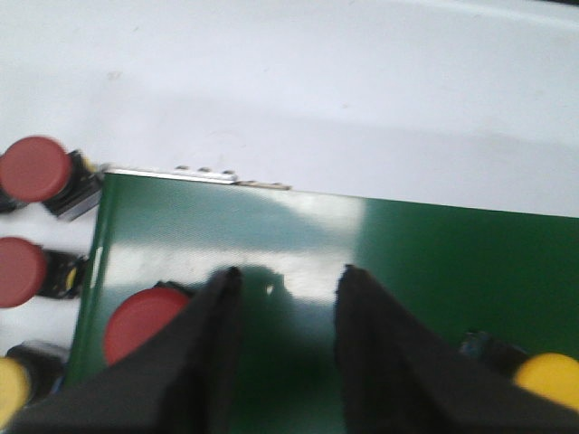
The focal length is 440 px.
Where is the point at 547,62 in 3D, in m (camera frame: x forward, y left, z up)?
(0.375, -0.216, 0.112)

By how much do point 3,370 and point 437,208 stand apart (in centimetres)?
25.4

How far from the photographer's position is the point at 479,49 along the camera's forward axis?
14.60 inches

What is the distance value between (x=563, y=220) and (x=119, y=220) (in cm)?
26.3

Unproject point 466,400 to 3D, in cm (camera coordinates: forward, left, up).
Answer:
(6.3, -2.5, -2.9)

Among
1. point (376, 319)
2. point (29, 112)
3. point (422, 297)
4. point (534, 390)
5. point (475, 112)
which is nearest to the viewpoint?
point (376, 319)

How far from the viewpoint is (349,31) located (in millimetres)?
362

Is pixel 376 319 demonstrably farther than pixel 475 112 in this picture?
No

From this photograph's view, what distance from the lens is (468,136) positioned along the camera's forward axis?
35.5 centimetres

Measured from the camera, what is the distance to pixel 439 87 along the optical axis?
0.36 metres

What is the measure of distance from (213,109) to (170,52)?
0.06 metres

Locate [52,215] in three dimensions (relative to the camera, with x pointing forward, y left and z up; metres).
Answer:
(0.313, 0.167, -0.013)

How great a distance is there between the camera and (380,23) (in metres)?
0.37

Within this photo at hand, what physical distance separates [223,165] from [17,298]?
0.509 feet

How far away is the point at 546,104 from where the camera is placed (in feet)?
1.21

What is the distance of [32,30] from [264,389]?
308 millimetres

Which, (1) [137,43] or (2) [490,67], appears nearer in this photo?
(1) [137,43]

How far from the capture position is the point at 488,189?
13.69 inches

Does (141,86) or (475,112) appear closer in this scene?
(141,86)

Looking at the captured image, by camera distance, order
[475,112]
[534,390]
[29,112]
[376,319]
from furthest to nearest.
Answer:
1. [475,112]
2. [29,112]
3. [534,390]
4. [376,319]

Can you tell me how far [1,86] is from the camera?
0.33 m

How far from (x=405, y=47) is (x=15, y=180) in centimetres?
29.5

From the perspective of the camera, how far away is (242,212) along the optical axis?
25.9 cm
